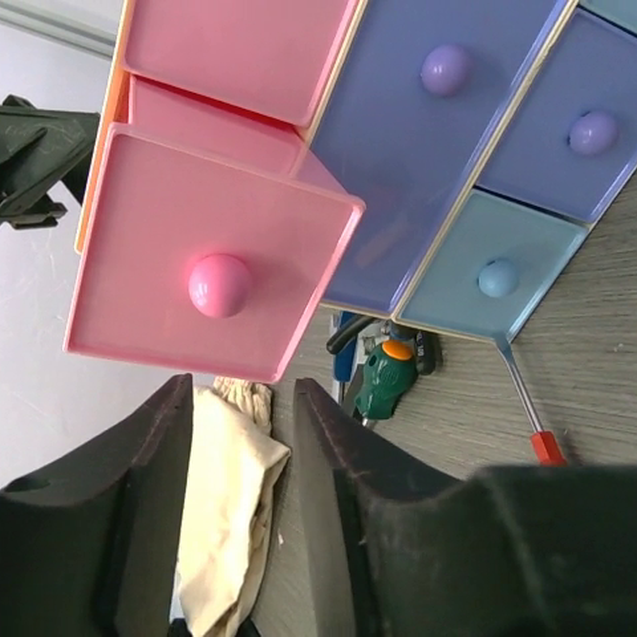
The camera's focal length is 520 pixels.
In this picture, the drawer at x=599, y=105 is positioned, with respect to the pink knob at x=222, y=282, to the right.
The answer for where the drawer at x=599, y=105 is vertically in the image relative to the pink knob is up.
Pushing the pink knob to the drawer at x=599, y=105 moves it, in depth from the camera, farther
